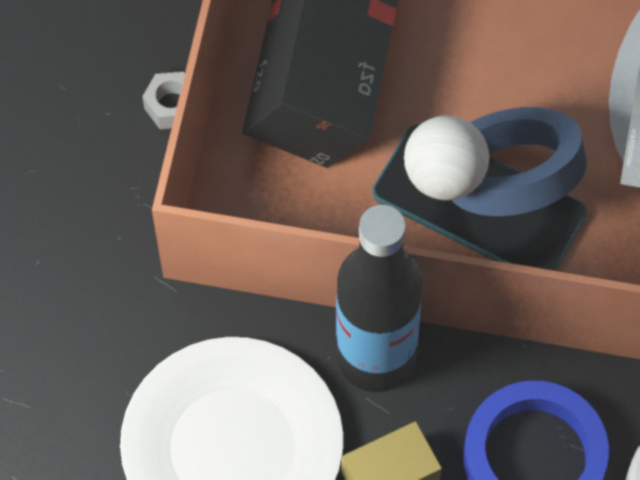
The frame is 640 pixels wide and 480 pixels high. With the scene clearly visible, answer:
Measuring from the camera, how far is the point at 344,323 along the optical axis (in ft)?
5.305

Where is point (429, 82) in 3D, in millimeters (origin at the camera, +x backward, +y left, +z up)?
(-1812, -87, 125)

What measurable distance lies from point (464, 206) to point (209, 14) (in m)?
0.240

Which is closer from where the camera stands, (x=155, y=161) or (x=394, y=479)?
(x=394, y=479)

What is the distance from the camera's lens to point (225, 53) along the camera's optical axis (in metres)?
1.824

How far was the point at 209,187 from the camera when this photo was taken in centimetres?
177.4

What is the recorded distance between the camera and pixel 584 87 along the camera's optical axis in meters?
1.809

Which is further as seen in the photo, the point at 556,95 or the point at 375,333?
the point at 556,95

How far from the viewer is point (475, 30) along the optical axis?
1.832 meters

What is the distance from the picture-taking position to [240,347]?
170.3cm

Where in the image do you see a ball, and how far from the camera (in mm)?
(446, 157), 1647 mm

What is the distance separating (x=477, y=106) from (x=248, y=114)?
0.610 feet

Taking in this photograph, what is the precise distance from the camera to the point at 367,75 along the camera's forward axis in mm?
1738

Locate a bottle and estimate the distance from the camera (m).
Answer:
(378,305), 1.569 m

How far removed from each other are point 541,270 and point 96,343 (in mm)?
348

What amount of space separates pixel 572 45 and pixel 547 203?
0.188 metres

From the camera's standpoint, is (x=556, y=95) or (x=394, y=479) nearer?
(x=394, y=479)

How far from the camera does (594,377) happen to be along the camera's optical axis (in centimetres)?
170.9

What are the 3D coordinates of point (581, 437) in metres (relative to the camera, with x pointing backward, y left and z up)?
(-1.684, -0.193, -0.146)
